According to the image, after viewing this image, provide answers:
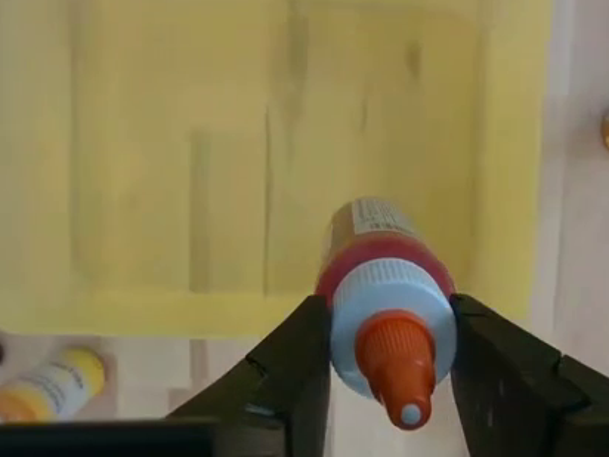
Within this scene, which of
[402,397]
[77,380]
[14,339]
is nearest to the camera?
[402,397]

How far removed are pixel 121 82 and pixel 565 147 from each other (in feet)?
0.858

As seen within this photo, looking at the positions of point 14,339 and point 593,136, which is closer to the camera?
point 593,136

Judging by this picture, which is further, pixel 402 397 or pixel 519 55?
pixel 519 55

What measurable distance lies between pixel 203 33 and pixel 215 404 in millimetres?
262

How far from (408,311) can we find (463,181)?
0.205 m

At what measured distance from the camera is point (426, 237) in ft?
0.923

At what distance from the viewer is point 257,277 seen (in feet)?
0.949

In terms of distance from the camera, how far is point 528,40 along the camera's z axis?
27.0 cm

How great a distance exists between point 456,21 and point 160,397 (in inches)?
11.18

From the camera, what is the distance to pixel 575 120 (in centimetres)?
27.2

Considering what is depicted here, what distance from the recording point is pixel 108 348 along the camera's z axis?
29.8 cm

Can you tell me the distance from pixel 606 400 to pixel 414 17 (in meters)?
0.260

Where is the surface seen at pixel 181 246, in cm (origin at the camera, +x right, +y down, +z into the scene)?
(-7.2, 1.1, 29.1)

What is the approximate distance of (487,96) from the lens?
10.77 inches

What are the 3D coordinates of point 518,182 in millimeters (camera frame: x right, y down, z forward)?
(128, -27, 276)

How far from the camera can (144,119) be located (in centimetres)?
28.8

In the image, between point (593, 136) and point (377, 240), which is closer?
point (377, 240)

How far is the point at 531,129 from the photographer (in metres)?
0.273

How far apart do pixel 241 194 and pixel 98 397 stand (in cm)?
15.2

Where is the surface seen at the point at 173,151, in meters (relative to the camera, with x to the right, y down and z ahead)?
(-0.075, -0.044, 0.288)

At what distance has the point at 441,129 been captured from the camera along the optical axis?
27.7cm

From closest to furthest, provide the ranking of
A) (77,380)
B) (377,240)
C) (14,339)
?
(377,240)
(77,380)
(14,339)
